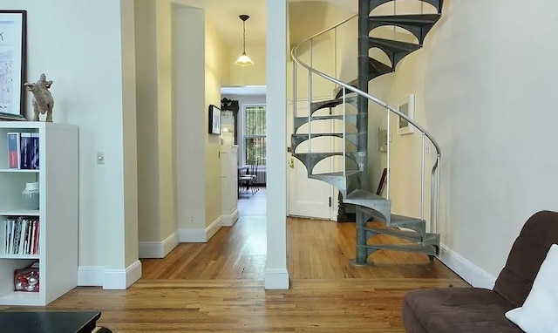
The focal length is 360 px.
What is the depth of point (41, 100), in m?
2.789
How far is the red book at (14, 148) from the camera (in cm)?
276.0
